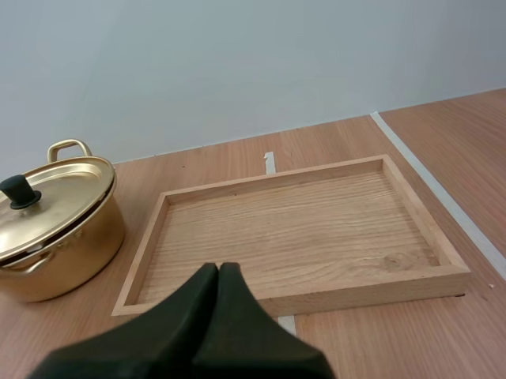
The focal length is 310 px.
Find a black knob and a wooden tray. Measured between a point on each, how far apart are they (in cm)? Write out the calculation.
Black knob: at (17, 190), depth ≈ 28.6 cm
Wooden tray: at (292, 238), depth ≈ 28.3 cm
Difference across the image ≈ 26.3 cm
Depth difference = 28.6 - 28.3 = 0.3 cm
Distance = √(difference across the image² + depth difference²) = √(26.3² + 0.3²) = 26.3 cm
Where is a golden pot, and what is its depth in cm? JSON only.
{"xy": [55, 232], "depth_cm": 24.9}
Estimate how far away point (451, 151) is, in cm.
35.0
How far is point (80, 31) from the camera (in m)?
0.39
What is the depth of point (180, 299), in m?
0.08
